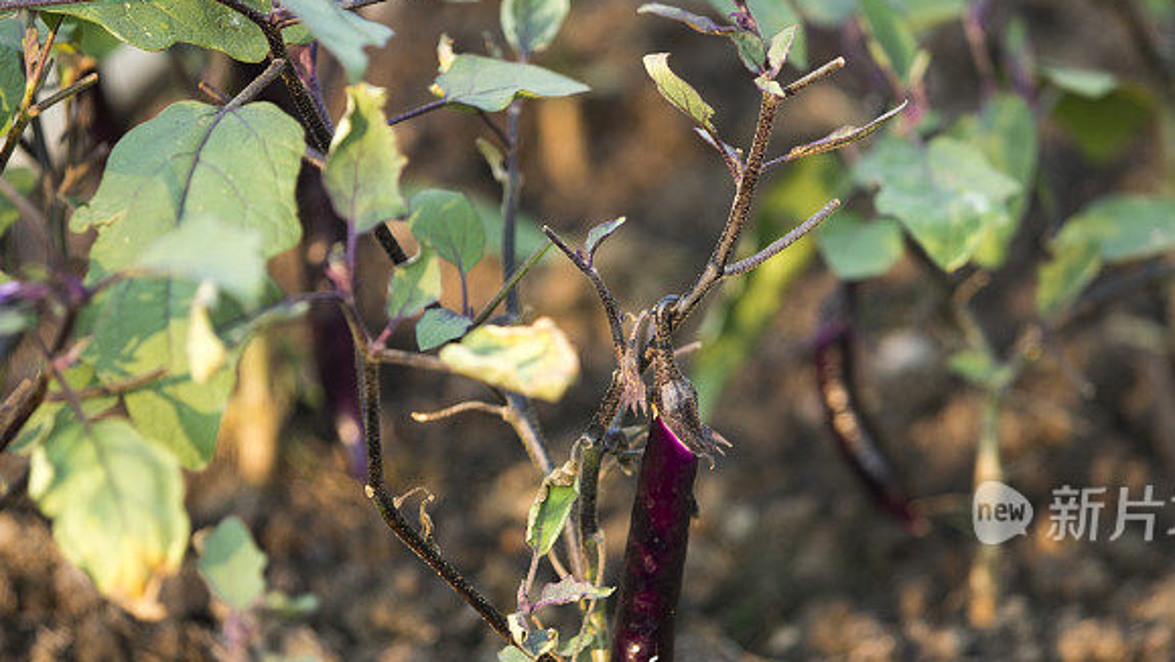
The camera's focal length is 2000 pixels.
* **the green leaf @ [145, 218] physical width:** 8.3 centimeters
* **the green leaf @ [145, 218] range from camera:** 83.8 centimeters
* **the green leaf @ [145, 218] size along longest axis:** 13.7 centimeters
